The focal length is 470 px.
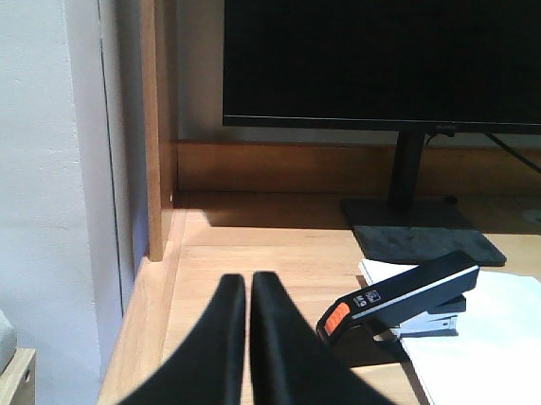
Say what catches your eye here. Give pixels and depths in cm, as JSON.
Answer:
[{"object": "paper", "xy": [492, 356], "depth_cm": 41.3}, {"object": "stapler", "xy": [400, 296], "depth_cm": 40.7}]

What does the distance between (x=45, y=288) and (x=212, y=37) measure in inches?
16.47

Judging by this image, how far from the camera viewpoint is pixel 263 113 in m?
0.562

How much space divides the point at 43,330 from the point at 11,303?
52mm

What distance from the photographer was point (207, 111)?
735mm

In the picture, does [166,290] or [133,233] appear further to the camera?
[133,233]

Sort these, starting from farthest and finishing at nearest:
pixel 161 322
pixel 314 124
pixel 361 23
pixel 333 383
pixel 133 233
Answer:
pixel 133 233 > pixel 314 124 > pixel 361 23 > pixel 161 322 > pixel 333 383

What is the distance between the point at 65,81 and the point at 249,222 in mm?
294

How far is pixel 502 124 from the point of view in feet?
1.902

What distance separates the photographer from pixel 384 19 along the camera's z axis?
523 mm

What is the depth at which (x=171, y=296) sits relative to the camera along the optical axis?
474 mm

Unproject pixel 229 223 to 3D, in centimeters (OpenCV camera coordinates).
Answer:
(-5.6, 2.9, 63.6)

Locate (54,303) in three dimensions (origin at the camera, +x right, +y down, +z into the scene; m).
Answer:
(-0.261, 0.122, 0.560)

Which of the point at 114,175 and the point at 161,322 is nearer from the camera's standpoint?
the point at 161,322

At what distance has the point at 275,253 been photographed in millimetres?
560

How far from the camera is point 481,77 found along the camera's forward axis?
553 mm

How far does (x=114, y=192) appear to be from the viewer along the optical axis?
64.1 centimetres

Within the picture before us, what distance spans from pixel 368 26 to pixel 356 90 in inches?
2.77
